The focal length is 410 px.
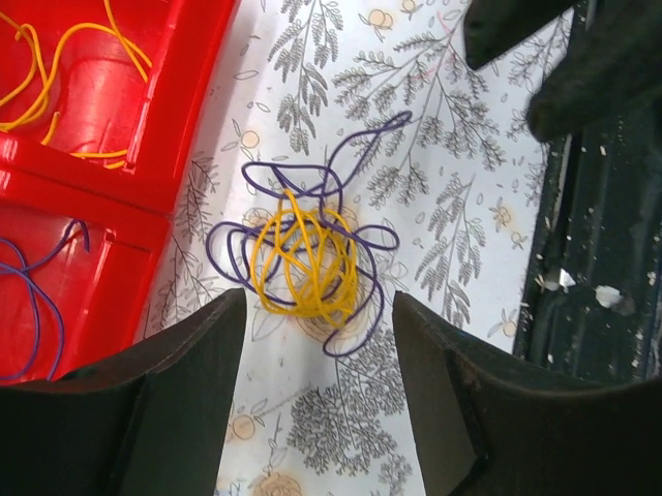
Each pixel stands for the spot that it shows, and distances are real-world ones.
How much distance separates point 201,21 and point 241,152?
6.3cm

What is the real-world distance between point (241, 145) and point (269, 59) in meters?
0.049

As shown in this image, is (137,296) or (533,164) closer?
(137,296)

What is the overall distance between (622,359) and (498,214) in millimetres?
117

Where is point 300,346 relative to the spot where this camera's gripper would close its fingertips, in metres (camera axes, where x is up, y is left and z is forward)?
(-0.032, 0.010, 0.066)

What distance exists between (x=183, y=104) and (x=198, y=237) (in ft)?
0.218

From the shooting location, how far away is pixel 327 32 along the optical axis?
0.221m

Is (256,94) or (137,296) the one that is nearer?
(137,296)

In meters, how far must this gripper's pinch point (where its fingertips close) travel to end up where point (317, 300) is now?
0.062

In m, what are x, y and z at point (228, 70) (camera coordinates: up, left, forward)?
(0.096, 0.050, 0.214)

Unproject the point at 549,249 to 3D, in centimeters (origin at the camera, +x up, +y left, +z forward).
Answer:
(0.1, -13.4, 23.8)

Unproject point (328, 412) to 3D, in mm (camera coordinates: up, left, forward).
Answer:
(-86, -3, 216)

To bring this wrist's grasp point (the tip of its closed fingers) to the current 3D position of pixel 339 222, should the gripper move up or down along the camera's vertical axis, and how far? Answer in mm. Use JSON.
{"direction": "up", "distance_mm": 34}

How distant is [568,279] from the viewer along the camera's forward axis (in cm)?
23.9

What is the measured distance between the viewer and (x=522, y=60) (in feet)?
0.768

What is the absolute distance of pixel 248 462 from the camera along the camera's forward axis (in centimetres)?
21.1

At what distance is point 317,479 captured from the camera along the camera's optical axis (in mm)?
215

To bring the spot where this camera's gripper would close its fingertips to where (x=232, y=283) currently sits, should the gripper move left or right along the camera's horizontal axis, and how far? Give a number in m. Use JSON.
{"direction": "left", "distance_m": 0.046}

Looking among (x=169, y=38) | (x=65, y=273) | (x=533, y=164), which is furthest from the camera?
(x=533, y=164)

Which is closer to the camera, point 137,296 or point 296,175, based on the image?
point 137,296

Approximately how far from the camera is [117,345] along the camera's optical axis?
6.78 inches

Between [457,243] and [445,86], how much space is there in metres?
0.089

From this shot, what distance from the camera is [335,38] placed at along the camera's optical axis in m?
0.222

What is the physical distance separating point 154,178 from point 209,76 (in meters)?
0.053

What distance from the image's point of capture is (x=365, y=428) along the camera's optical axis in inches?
8.59

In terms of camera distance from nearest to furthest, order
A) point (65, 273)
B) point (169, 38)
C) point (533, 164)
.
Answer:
1. point (169, 38)
2. point (65, 273)
3. point (533, 164)

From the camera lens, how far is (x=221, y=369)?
113 mm
